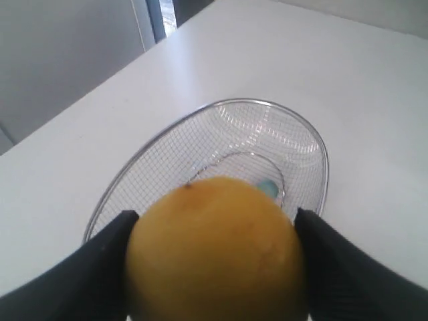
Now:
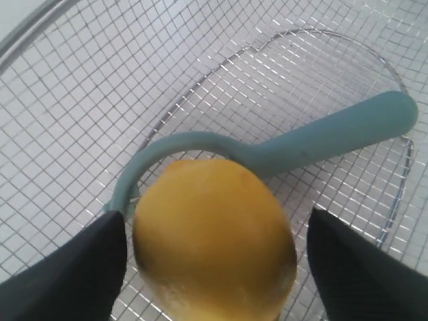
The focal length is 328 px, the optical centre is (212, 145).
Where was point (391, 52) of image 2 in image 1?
[276, 159]
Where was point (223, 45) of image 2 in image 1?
[199, 163]
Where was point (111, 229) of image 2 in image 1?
on the gripper
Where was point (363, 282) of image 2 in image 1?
on the gripper
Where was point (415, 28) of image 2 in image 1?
[282, 148]
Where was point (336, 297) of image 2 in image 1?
on the gripper
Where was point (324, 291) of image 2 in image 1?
on the gripper
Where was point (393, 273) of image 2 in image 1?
on the gripper
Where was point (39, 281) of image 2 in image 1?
on the gripper
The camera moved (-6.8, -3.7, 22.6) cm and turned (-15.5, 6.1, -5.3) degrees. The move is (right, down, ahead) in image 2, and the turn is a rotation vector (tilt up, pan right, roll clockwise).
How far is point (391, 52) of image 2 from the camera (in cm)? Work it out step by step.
Same point in image 1: (276, 159)
Lens distortion: small
With the camera's turn undone = (276, 159) rotated by (15.5, -6.1, 5.3) degrees = (244, 74)
Disparity in x = 244 - 391 = -147 px
Pixels from centre = 244 - 212 = 32 px
Depth = (focal length * move right - pixels from centre * move ahead) / disparity = (328 * (-6.8) - 32 * 22.6) / (-147) = (-2230.4 - 723.2) / (-147) = -2953.6 / (-147) = 20.1 cm
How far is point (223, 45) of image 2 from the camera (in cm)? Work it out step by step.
Same point in image 1: (199, 163)
Lens distortion: small
With the camera's turn undone = (199, 163) rotated by (15.5, -6.1, 5.3) degrees = (165, 70)
Disparity in x = 165 - 223 = -58 px
Pixels from centre = 165 - 212 = -47 px
Depth = (focal length * move right - pixels from centre * move ahead) / disparity = (328 * (-6.8) - (-47) * 22.6) / (-58) = (-2230.4 - (-1062.2)) / (-58) = -1168.2 / (-58) = 20.1 cm
